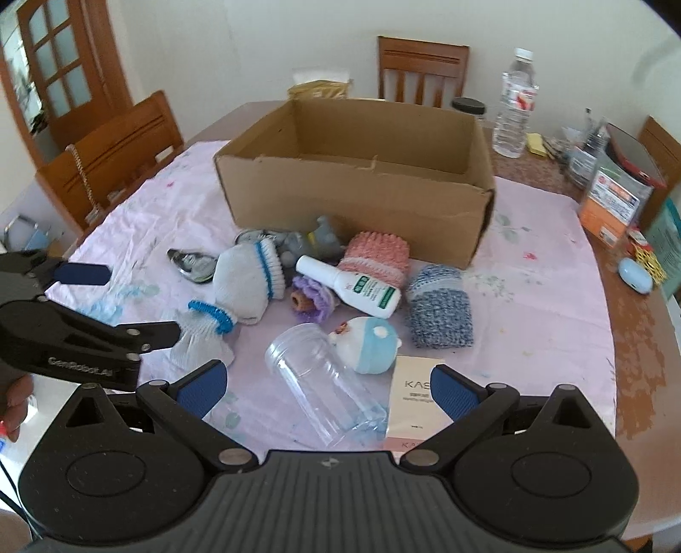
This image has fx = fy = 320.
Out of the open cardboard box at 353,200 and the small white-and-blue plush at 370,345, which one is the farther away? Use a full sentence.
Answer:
From the camera's viewpoint, the farther of the open cardboard box at 353,200 and the small white-and-blue plush at 370,345 is the open cardboard box.
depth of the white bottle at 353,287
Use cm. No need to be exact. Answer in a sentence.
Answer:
The distance between the camera and the white bottle at 353,287 comes out to 26 cm.
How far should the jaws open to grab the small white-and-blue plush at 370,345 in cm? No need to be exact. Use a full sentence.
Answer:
The physical width of the small white-and-blue plush at 370,345 comes out to 5 cm.
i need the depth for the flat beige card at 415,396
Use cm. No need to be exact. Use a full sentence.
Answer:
Along the camera's viewing axis, the flat beige card at 415,396 is 22 cm out.
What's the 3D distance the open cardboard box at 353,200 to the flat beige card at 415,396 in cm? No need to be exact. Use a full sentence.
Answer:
Between the open cardboard box at 353,200 and the flat beige card at 415,396, the distance is 19 cm.
